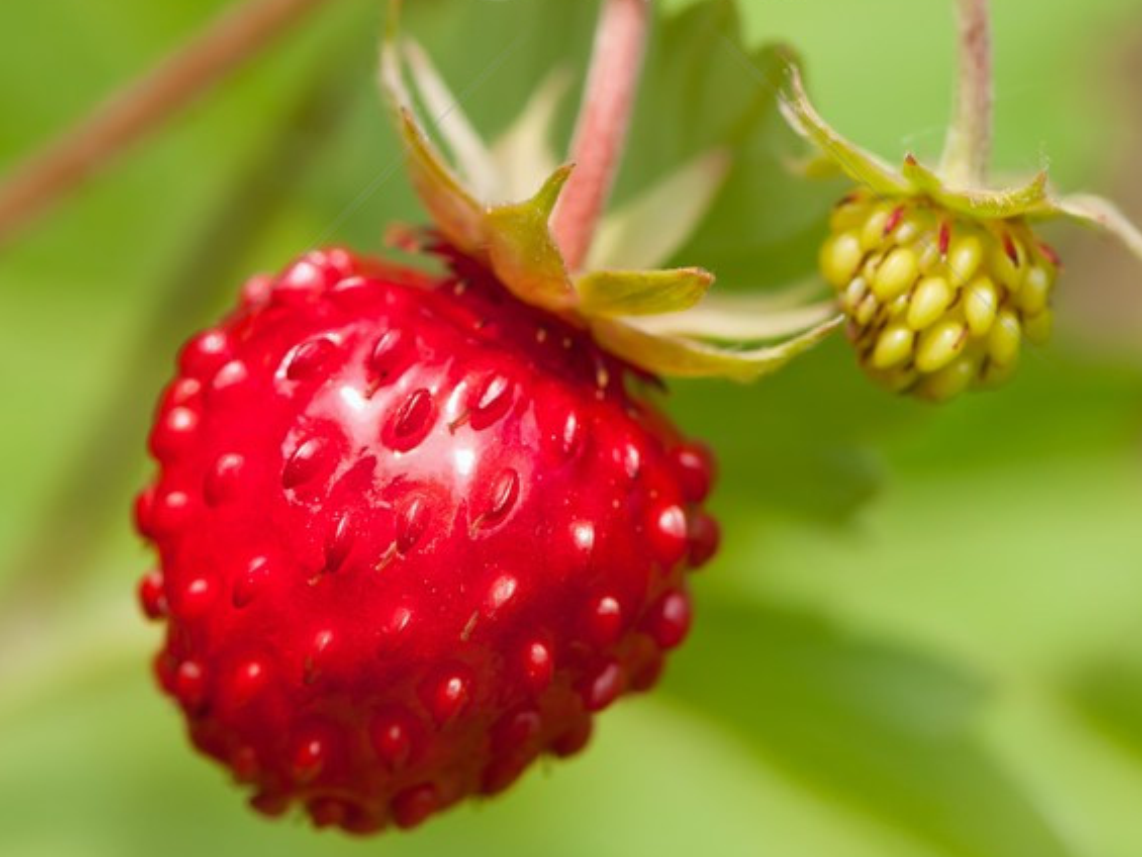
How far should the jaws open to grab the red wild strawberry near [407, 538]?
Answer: 1.2 centimetres.
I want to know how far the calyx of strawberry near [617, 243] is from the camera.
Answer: 7.7 centimetres.
